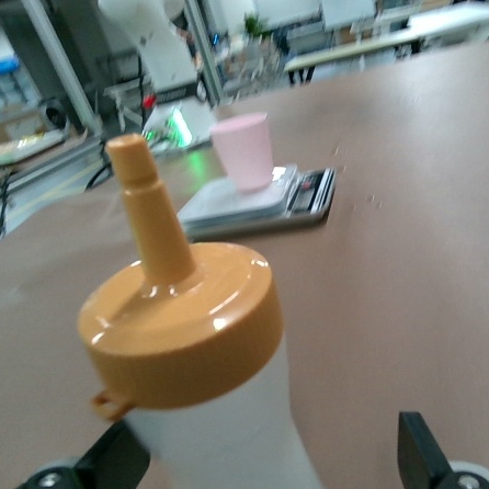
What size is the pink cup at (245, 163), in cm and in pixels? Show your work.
True span ≈ 9.5 cm
Edge pixels: (237, 117), (250, 191)
Apparent span = √((250 - 237)² + (191 - 117)²) = 75 px
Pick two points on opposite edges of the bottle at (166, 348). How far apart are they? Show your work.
True span ≈ 4.6 cm
Edge pixels: (95, 368), (281, 317)
Apparent span = √((281 - 95)² + (368 - 317)²) = 193 px
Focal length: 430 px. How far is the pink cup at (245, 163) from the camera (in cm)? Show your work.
Distance from the camera = focal length · true span / apparent span = 430 · 9.5 / 75 = 54.5 cm
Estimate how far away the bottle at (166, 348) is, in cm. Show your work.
Distance from the camera = focal length · true span / apparent span = 430 · 4.6 / 193 = 10.2 cm
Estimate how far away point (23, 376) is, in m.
0.381
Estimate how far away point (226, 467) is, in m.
0.118
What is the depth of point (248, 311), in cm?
9.9
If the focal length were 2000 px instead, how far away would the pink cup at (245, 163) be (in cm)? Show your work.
Distance from the camera = focal length · true span / apparent span = 2000 · 9.5 / 75 = 253.3 cm
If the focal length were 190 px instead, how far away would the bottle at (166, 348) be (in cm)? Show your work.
Distance from the camera = focal length · true span / apparent span = 190 · 4.6 / 193 = 4.5 cm
